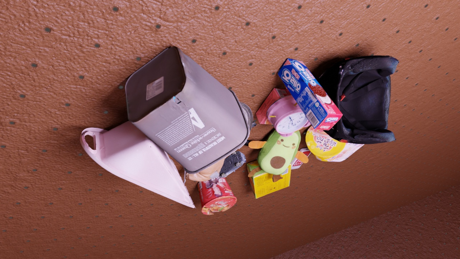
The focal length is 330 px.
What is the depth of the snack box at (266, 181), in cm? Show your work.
Edges: (248, 179), (290, 179)
Physical span ≈ 16.6 cm
Span in pixels = 290 − 248 = 42 px
Distance from the camera = focal length × physical span / span in pixels = 330 × 16.6 / 42 = 130.4 cm
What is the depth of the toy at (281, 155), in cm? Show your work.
Edges: (257, 159), (308, 158)
Physical span ≈ 17.6 cm
Span in pixels = √((308 − 257)² + (159 − 158)²) = 51 px
Distance from the camera = focal length × physical span / span in pixels = 330 × 17.6 / 51 = 113.9 cm
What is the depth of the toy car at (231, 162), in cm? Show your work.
Edges: (219, 176), (245, 156)
Physical span ≈ 11.5 cm
Span in pixels = √((245 − 219)² + (176 − 156)²) = 33 px
Distance from the camera = focal length × physical span / span in pixels = 330 × 11.5 / 33 = 115.0 cm
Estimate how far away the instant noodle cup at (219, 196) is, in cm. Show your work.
Edges: (201, 206), (236, 198)
Physical span ≈ 13.5 cm
Span in pixels = √((236 − 201)² + (206 − 198)²) = 36 px
Distance from the camera = focal length × physical span / span in pixels = 330 × 13.5 / 36 = 123.8 cm
